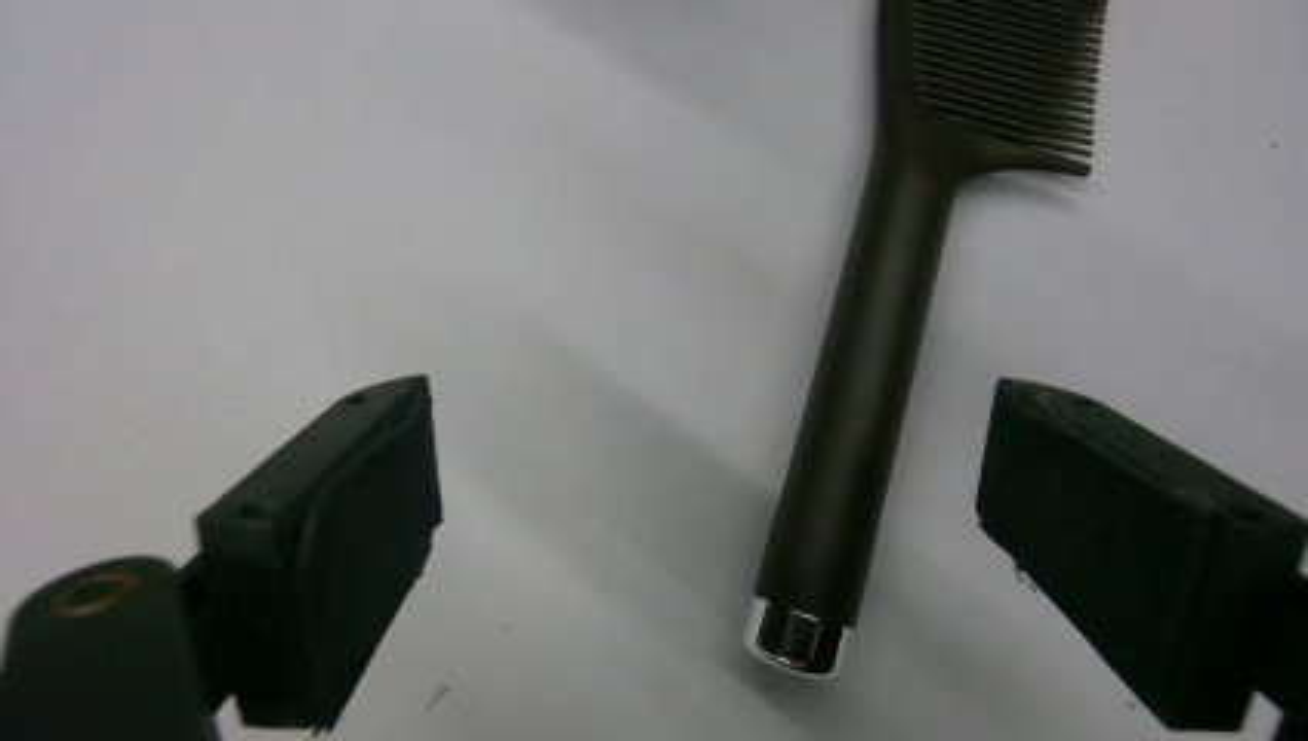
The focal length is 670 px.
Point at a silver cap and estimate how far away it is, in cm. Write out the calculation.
Pixel: (791, 640)
Edges: (747, 626), (841, 657)
Size in pixels = √((841 - 747)² + (657 - 626)²) = 99 px
Physical size ≈ 1.8 cm
Depth = focal length × physical size / size in pixels = 670 × 1.8 / 99 = 12.2 cm
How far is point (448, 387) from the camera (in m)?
0.152
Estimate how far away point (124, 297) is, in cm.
16.3
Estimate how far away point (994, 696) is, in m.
0.130
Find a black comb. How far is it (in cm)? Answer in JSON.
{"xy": [988, 63], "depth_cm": 15.0}
